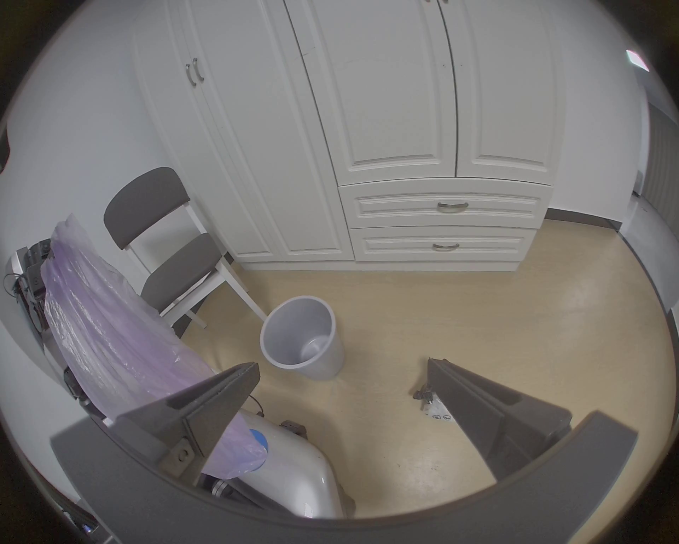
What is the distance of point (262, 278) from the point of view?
1072 millimetres

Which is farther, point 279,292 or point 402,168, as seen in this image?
point 279,292

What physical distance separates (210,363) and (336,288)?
2.398 feet

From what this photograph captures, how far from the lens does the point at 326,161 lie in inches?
22.02

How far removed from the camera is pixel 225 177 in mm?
665

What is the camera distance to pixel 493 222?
1.788 feet

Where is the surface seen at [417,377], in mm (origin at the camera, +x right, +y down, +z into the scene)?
(258, 343, 526)

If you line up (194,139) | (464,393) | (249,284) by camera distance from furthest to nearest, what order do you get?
(249,284) → (194,139) → (464,393)

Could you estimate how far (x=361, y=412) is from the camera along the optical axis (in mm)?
490

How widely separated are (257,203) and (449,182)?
0.755 metres

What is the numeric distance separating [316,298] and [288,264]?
530mm

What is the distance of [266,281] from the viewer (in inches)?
41.11

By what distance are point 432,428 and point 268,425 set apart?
0.456 meters

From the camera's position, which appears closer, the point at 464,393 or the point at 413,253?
the point at 464,393

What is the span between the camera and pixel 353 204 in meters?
0.654

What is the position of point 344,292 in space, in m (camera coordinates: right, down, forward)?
(0.027, 0.094, 0.852)

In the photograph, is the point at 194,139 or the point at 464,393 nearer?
the point at 464,393

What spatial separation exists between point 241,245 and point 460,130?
3.681 ft

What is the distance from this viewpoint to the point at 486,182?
0.459m

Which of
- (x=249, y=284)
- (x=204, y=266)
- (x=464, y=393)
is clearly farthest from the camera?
(x=249, y=284)

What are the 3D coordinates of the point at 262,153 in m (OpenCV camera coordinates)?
(-0.282, -0.433, 0.568)

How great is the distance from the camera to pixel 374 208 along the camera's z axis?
0.646m

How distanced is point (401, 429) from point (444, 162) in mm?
817
